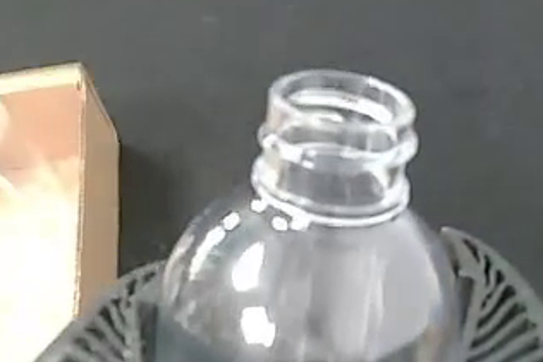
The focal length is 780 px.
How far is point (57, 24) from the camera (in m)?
0.40
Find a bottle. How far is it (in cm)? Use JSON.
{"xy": [305, 349], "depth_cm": 10.3}
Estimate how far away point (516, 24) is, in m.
0.35
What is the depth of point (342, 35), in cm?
36.6
